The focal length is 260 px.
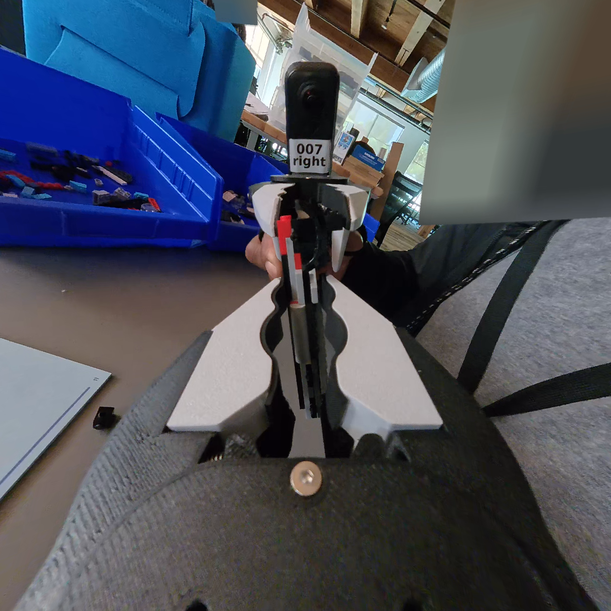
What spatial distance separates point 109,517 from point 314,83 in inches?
10.71

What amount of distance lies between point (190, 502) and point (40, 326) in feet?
0.742

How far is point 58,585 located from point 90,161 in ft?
1.705

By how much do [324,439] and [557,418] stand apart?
0.159m

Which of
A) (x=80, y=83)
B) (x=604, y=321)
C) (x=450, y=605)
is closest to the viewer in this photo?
(x=450, y=605)

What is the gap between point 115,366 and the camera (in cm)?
19.2

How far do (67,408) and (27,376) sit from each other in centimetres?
3.4

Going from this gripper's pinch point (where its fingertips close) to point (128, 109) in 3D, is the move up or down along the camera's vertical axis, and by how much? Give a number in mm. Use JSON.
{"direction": "up", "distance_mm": 302}

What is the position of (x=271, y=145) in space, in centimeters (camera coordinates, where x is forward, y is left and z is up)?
(232.7, 30.8, 145.1)

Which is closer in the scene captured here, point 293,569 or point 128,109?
point 293,569

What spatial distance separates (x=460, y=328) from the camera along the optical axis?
264 millimetres

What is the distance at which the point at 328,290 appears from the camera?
0.399 ft

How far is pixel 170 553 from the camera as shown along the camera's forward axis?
1.63 inches

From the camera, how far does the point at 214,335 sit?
9.2 centimetres

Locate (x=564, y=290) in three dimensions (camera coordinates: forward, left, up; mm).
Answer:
(192, -194, 12)

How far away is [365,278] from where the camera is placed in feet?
1.139

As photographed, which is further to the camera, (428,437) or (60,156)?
(60,156)

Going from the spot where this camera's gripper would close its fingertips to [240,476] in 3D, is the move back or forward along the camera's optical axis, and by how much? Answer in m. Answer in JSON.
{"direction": "back", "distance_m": 0.102}

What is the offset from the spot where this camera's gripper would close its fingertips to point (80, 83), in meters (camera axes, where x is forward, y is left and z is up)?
(0.216, 0.323, 0.303)

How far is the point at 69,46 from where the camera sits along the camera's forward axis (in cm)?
42.7

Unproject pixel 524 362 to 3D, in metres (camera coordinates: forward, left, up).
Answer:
(0.193, -0.165, -0.043)

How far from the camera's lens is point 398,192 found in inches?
83.49

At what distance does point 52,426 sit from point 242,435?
163mm

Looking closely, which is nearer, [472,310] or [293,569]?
[293,569]

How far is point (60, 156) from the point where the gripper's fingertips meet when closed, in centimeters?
47.6

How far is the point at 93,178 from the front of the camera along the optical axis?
0.376 m

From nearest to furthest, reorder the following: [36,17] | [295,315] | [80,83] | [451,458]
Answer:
[451,458] → [295,315] → [80,83] → [36,17]
